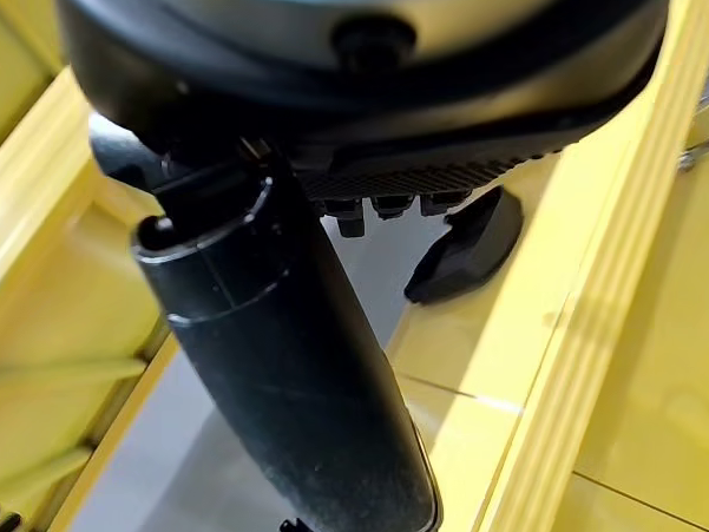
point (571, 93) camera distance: 5.3 centimeters
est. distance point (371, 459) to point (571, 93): 6.6 centimeters
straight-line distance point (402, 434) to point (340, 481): 1.4 centimeters
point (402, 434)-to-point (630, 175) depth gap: 25.0 centimeters
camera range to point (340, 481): 6.2 centimeters
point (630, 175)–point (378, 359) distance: 35.7 centimeters
